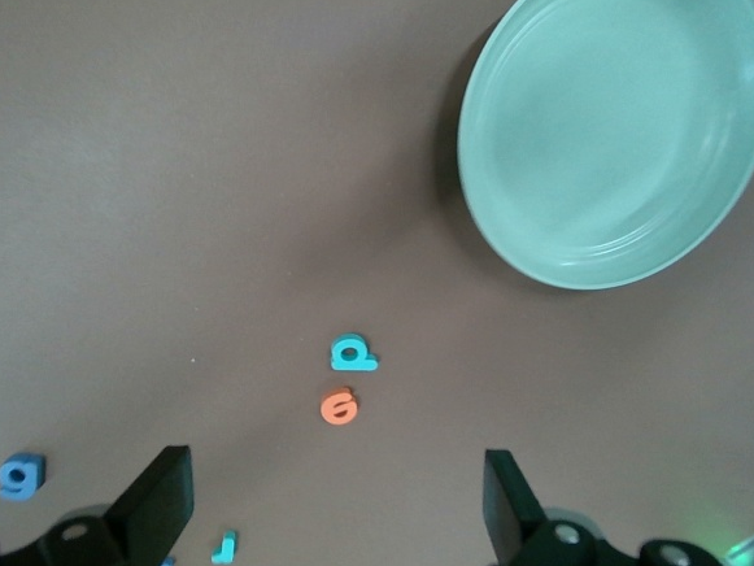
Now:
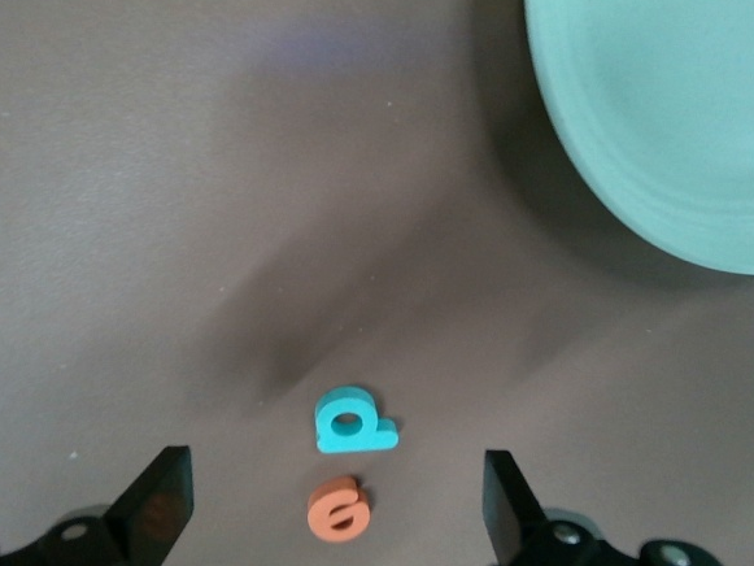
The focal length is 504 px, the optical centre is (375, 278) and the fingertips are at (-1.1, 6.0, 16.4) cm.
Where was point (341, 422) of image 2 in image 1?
[346, 352]
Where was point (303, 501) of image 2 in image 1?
[319, 398]
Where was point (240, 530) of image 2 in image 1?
[281, 413]
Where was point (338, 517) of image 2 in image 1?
[338, 409]
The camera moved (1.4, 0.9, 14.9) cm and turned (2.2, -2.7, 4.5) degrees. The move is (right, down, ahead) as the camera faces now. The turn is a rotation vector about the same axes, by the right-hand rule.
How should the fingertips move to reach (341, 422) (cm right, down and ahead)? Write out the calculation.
Same point in image 1: (346, 352)
Lens distortion: small
Without the rotation = (346, 352) rotated by (-2.2, 2.7, -4.5) degrees = (376, 373)
Parallax in y = 373 − 422 = -49 px
Pixels from centre = 373 − 278 = 95 px
Depth = (focal length × move down − pixels from centre × move ahead) / parallax = (504 × 0.9 − 95 × 14.9) / (-49) = (453.6 − 1415.5) / (-49) = -961.9 / (-49) = 19.6 cm
Right of the camera = (x − centre x) × depth / focal length = (341 − 375) × 19.6 / 504 = -1.3 cm
Down from the camera = (y − centre y) × depth / focal length = (422 − 278) × 19.6 / 504 = 5.6 cm
Offset = (right, down, depth) − fingertips = (-1.3, 5.6, 19.6) − (-1.1, 6.0, 16.4) = (-0.2, -0.4, 3.2) cm
Would the fingertips close on that exact spot? no
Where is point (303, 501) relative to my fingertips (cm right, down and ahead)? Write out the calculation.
Same point in image 1: (319, 398)
Lens distortion: small
Without the rotation = (319, 398) rotated by (-2.2, 2.7, -4.5) degrees = (353, 421)
Parallax in y = 421 − 501 = -80 px
Pixels from centre = 421 − 278 = 143 px
Depth = (focal length × move down − pixels from centre × move ahead) / parallax = (504 × 0.9 − 143 × 14.9) / (-80) = (453.6 − 2130.7) / (-80) = -1677.1 / (-80) = 21.0 cm
Right of the camera = (x − centre x) × depth / focal length = (303 − 375) × 21.0 / 504 = -3.0 cm
Down from the camera = (y − centre y) × depth / focal length = (501 − 278) × 21.0 / 504 = 9.3 cm
Offset = (right, down, depth) − fingertips = (-3.0, 9.3, 21.0) − (-1.1, 6.0, 16.4) = (-1.9, 3.3, 4.6) cm
Would the fingertips close on that exact spot? no
